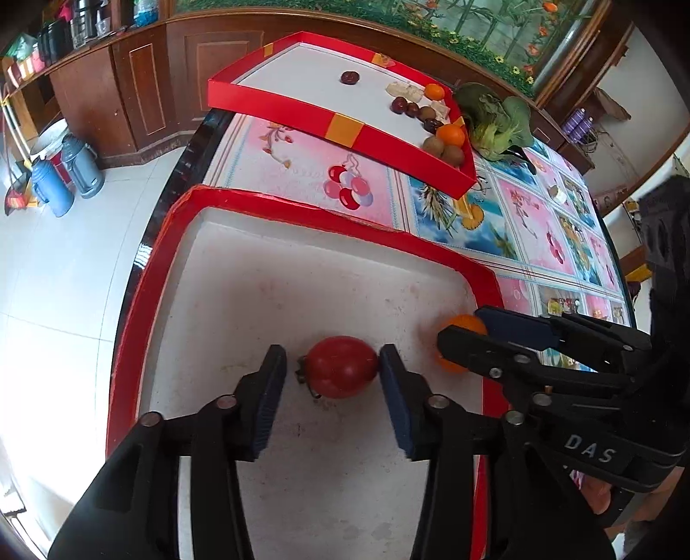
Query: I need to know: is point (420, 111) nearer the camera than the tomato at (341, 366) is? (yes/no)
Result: No.
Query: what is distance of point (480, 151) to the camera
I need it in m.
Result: ~0.279 m.
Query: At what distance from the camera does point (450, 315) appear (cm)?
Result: ~17.0 cm.
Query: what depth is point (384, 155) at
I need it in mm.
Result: ~209 mm.
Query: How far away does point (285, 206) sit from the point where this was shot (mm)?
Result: ~133 mm.
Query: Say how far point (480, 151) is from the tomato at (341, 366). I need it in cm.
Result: ~33.1 cm.
